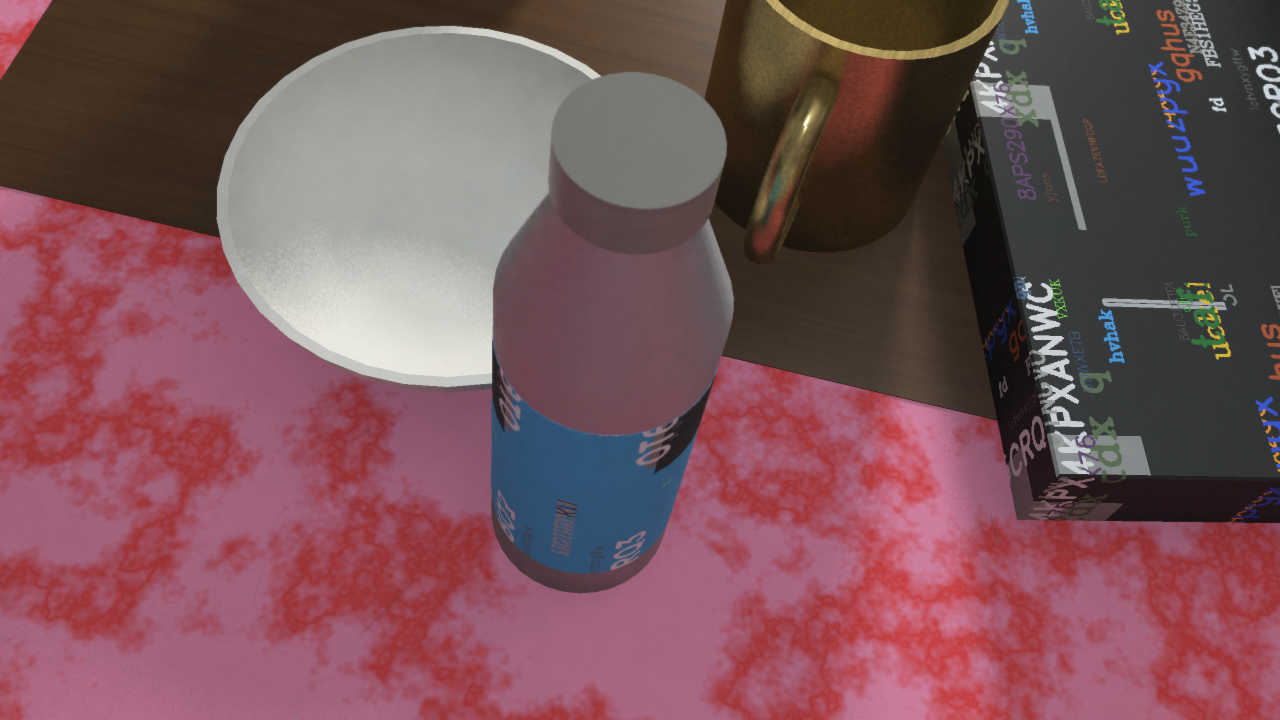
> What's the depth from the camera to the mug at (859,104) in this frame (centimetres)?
around 34.0 cm
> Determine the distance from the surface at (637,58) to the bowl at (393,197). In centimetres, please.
around 10.4 cm
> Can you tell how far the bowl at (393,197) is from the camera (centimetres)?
around 38.8 cm
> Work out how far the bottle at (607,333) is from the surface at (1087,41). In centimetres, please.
around 26.5 cm
